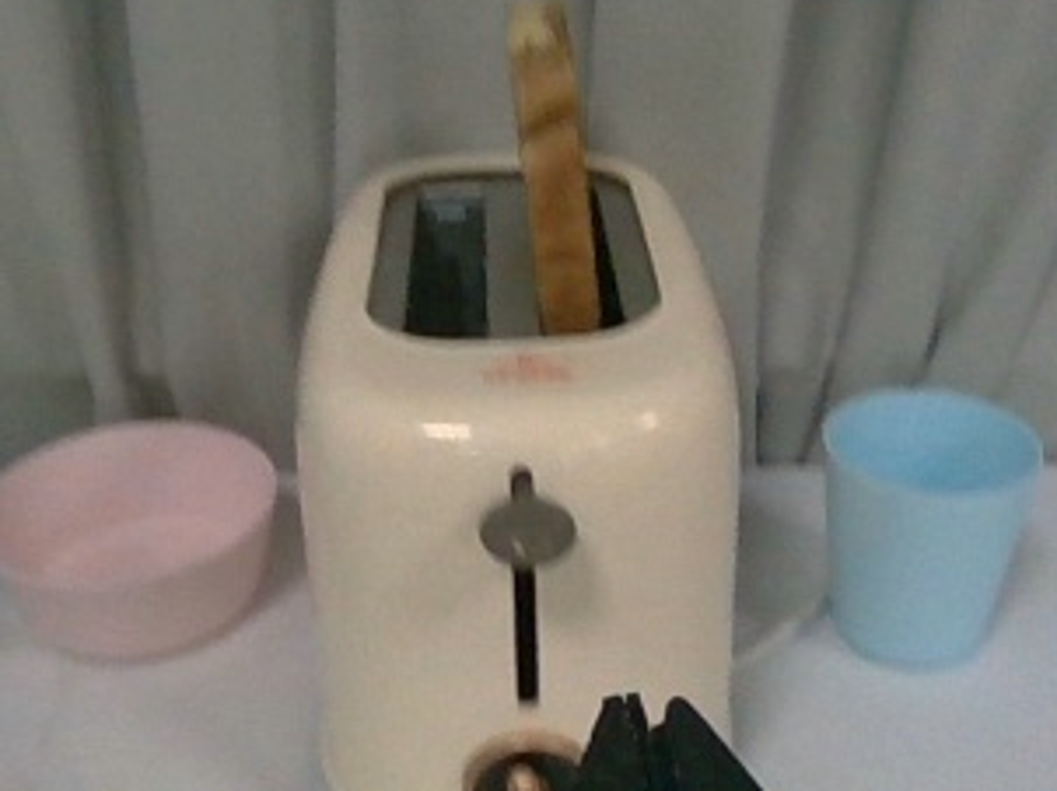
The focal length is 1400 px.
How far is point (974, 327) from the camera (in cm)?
57.1
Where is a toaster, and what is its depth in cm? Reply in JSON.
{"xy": [519, 498], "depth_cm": 34.9}
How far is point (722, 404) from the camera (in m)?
0.375
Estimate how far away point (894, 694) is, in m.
0.498
